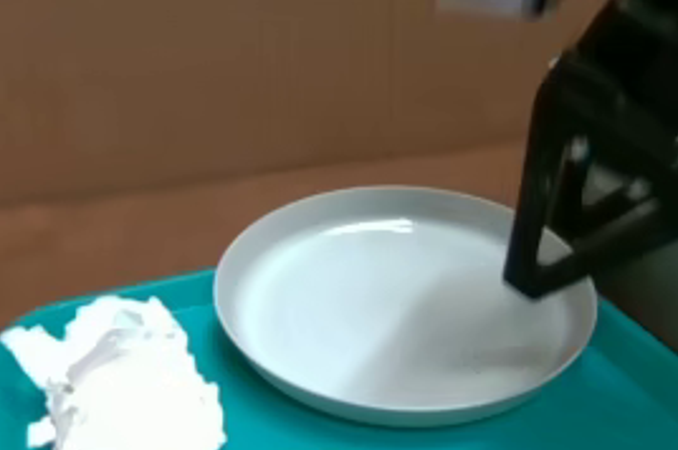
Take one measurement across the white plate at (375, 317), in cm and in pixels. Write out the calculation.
Physical span ≈ 18.8 cm
Edges: (218, 307), (595, 307)
Span in pixels = 595 - 218 = 377 px
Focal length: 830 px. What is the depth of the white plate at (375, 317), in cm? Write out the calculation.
Depth = focal length × physical span / span in pixels = 830 × 18.8 / 377 = 41.4 cm
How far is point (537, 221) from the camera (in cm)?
28.3
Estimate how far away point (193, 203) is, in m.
0.59
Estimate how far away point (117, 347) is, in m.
0.34
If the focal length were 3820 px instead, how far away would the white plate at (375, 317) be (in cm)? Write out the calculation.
Depth = focal length × physical span / span in pixels = 3820 × 18.8 / 377 = 190.5 cm
